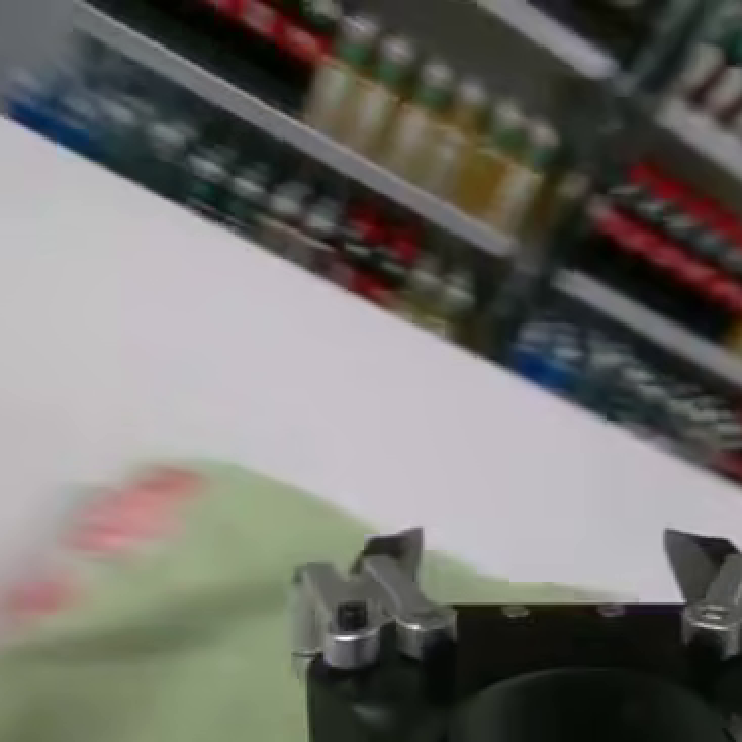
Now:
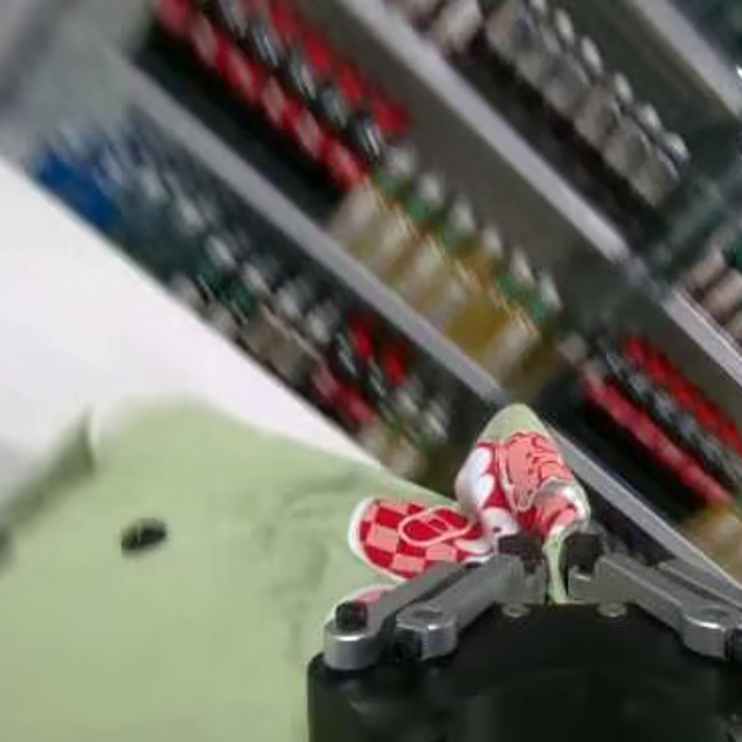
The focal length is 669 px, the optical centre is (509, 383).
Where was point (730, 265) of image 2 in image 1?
[727, 60]
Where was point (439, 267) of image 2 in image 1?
[424, 132]
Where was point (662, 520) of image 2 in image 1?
[695, 339]
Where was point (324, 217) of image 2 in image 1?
[296, 105]
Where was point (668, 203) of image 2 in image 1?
[648, 5]
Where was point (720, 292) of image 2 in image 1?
[719, 91]
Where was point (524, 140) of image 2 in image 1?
out of view
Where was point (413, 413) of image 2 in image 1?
[434, 286]
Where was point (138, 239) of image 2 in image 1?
[124, 171]
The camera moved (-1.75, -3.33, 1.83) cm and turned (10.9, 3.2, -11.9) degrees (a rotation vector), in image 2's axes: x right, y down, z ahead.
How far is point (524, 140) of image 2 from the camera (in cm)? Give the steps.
Match in image 1: out of view, so can't triangulate
Depth ≈ 118.1 cm
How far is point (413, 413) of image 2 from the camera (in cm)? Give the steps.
Match in image 1: (434, 286)
Lens distortion: small
Without the rotation = (434, 286) rotated by (-10.9, -3.2, 11.9) degrees = (406, 396)
Shift in y = 396 − 413 = -17 px
Pixels from centre = 396 − 383 = 13 px
Depth = (focal length × move down − pixels from centre × move ahead) ÷ shift = (669 × (-3.33) − 13 × 1.83) ÷ (-17) = (-2227.77 − 23.79) ÷ (-17) = -2251.56 ÷ (-17) = 132.4 cm
